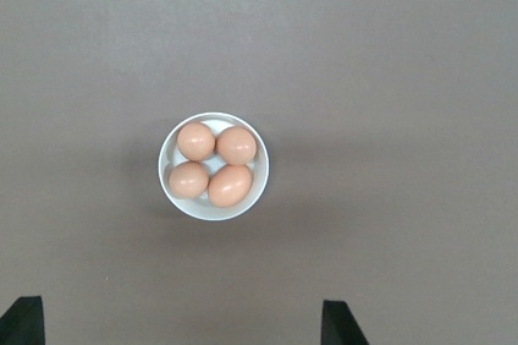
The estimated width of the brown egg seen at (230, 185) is 0.054 m.
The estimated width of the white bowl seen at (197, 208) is 0.120 m.
